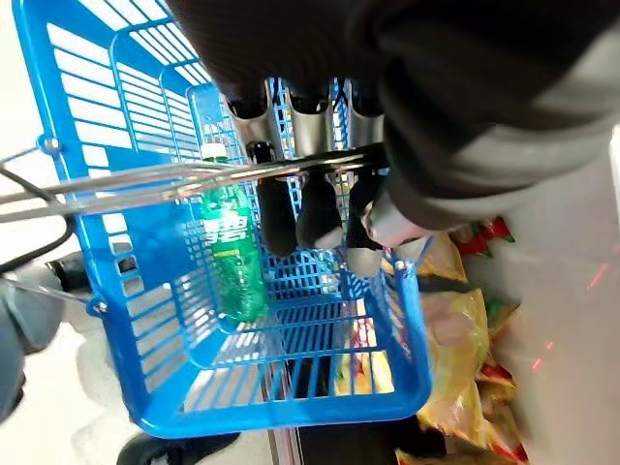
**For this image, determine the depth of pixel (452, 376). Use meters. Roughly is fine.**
It's roughly 0.39 meters from the lens.

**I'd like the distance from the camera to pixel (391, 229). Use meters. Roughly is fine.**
It's about 0.10 meters away.

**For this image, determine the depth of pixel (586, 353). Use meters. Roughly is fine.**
The camera is 0.34 meters from pixel (586, 353).

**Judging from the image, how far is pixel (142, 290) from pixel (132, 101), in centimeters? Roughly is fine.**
Just about 19 centimeters.

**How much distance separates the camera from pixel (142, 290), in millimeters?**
About 293 millimeters.

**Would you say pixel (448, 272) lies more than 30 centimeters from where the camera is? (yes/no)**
yes

